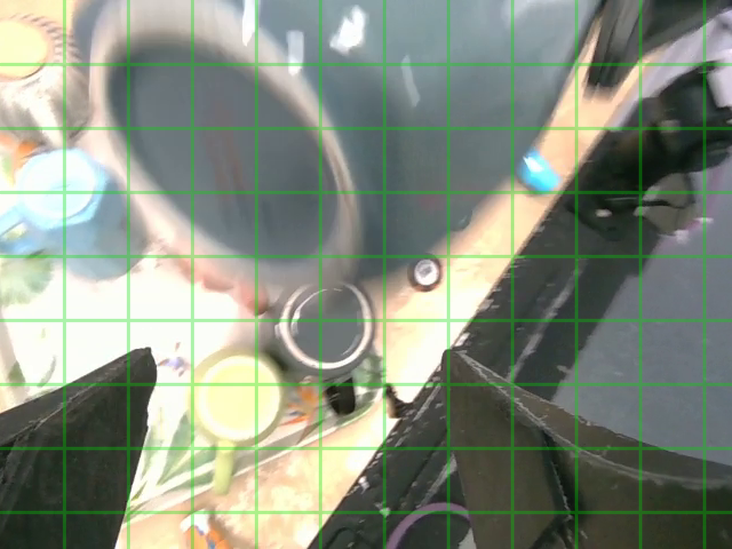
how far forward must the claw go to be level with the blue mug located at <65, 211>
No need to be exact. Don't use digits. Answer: seven inches
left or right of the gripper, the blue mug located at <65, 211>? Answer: left
